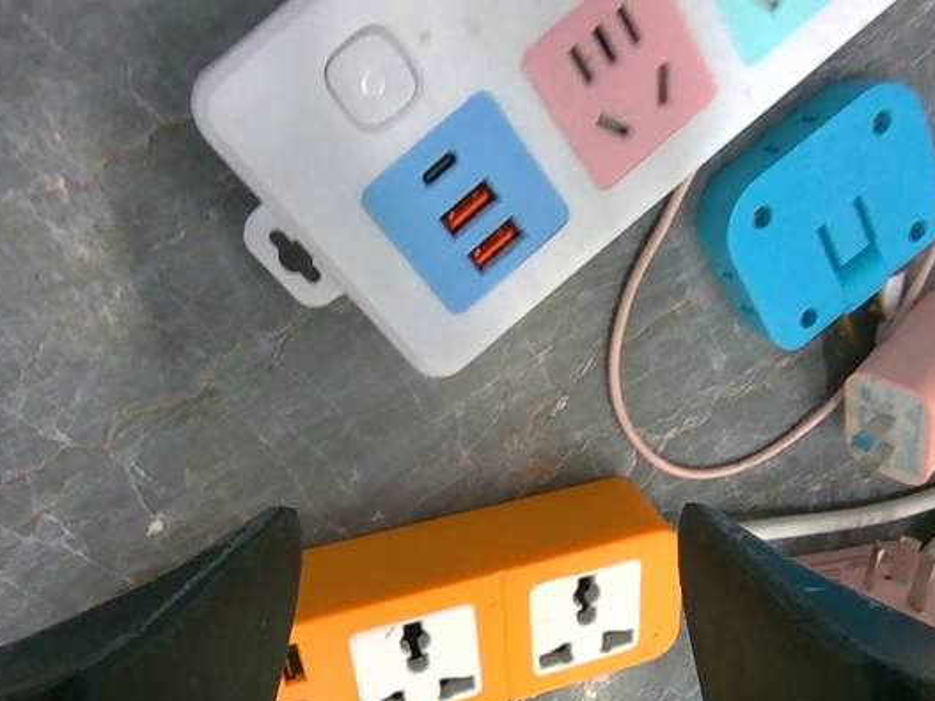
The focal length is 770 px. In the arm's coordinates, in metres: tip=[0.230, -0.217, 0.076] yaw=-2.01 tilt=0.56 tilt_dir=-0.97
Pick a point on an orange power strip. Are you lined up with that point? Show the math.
Orange power strip: at (478, 622)
Going straight down, the gripper lands at: (412, 404)
Gap right in the image ~ 0.009 m
Gap up in the image ~ -0.053 m
Image right, in the arm's axes = (cos(yaw), sin(yaw)) = (cos(-2.01), sin(-2.01)) = (-0.425, -0.905)
Image up, in the arm's axes = (-sin(yaw), cos(yaw)) = (0.905, -0.425)
Move = gap right * image right + gap up * image up = 0.009 * (-0.425, -0.905) + (-0.053) * (0.905, -0.425) = (-0.052, 0.014) m
New position = tip + move = (0.230, -0.217) + (-0.052, 0.014) = (0.178, -0.203) m
Length of the move = sqrt((-0.052)**2 + 0.014**2) = 0.054 m
Lined up (within 0.02 m)? 0.054 >= 0.02, so no
